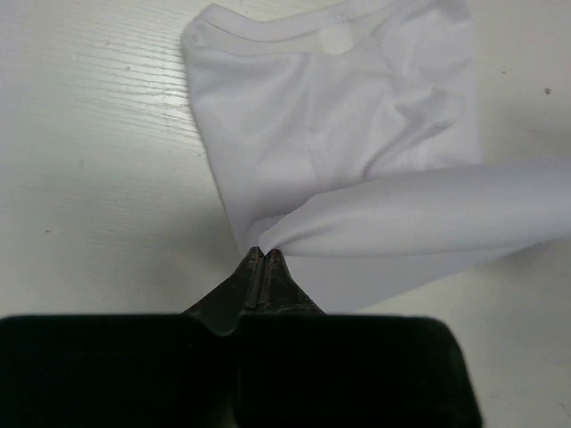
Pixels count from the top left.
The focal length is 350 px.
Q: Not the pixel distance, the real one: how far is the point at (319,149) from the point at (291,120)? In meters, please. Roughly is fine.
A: ~0.03 meters.
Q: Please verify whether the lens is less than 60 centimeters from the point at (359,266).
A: Yes.
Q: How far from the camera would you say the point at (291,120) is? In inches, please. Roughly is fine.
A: ~11 inches.
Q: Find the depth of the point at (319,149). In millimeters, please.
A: ~281 millimeters.
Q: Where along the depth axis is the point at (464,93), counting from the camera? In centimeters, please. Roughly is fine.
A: ~30 centimeters.
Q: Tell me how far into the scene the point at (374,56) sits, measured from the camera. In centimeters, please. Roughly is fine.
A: ~28 centimeters.
